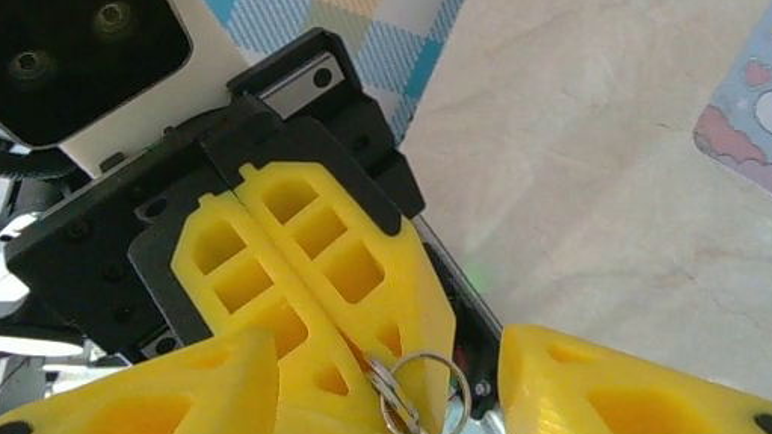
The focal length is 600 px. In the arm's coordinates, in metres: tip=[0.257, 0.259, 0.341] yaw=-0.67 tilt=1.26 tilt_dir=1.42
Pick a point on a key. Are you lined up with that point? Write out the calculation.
Key: pixel (410, 403)
Going straight down, the gripper lands: right of the picture
Gap right in the picture ≈ -0.012 m
Gap up in the picture ≈ -0.006 m
Picture right, in the arm's axes = (cos(yaw), sin(yaw)) = (cos(-0.67), sin(-0.67)) = (0.784, -0.621)
Picture up, in the arm's axes = (-sin(yaw), cos(yaw)) = (0.621, 0.784)
Move = gap right * picture right + gap up * picture up = -0.012 * (0.784, -0.621) + (-0.006) * (0.621, 0.784) = (-0.013, 0.003) m
Goal = tip + move = (0.257, 0.259) + (-0.013, 0.003) = (0.244, 0.262) m
Length of the move = sqrt((-0.013)^2 + 0.003^2) = 0.013 m
Lined up (within 0.02 m)? 0.013 < 0.02, so yes
